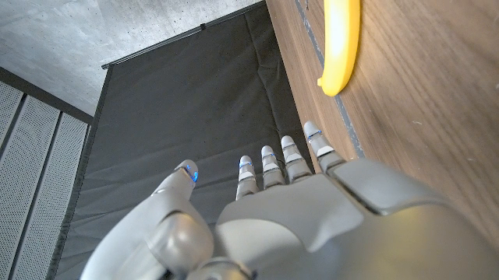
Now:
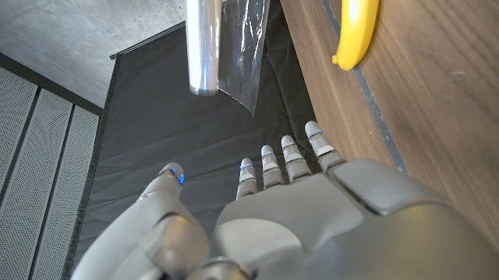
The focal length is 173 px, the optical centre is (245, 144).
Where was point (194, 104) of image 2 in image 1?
[187, 117]
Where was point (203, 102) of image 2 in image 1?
[196, 115]
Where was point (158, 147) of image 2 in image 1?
[149, 160]
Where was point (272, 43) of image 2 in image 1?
[264, 61]
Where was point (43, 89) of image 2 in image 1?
[29, 96]
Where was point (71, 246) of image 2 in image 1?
[52, 265]
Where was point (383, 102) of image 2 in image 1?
[361, 133]
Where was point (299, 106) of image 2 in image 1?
[289, 124]
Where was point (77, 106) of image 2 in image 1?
[65, 114]
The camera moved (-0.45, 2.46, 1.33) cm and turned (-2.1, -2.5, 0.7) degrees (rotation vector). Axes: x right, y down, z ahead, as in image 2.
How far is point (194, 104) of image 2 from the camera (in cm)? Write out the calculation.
In image 1: (187, 117)
Lens distortion: small
Without the rotation = (187, 117) rotated by (2.1, 2.5, -0.7) degrees = (195, 112)
Shift in y = 112 − 104 = 8 px, too small to triangulate
Depth by eye ≈ 66.9 cm
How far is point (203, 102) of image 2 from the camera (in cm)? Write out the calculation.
In image 1: (196, 115)
Lens distortion: small
Without the rotation = (196, 115) rotated by (2.1, 2.5, -0.7) degrees = (203, 109)
Shift in y = 109 − 102 = 7 px, too small to triangulate
Depth by eye ≈ 66.2 cm
